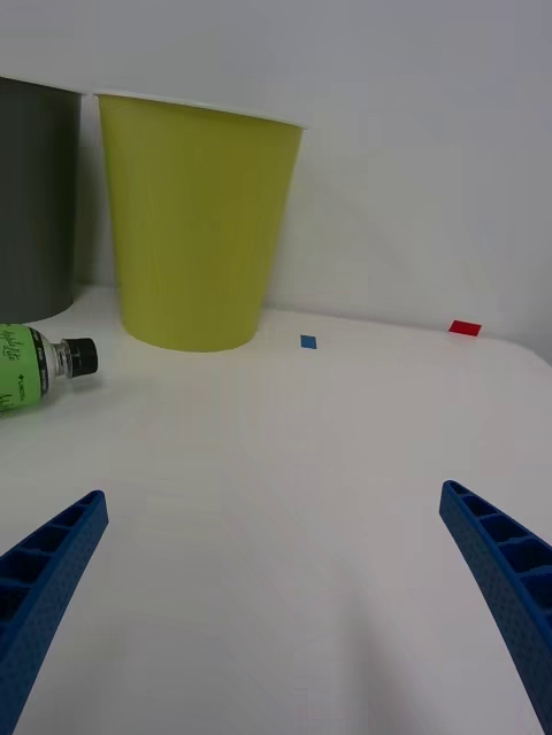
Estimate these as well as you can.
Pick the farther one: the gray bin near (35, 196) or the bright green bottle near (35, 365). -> The gray bin.
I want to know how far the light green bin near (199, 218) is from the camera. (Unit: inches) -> Approx. 16.0 inches.
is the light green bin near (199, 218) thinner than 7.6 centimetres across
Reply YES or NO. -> NO.
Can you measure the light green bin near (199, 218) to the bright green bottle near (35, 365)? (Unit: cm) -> Approx. 18.9 centimetres.
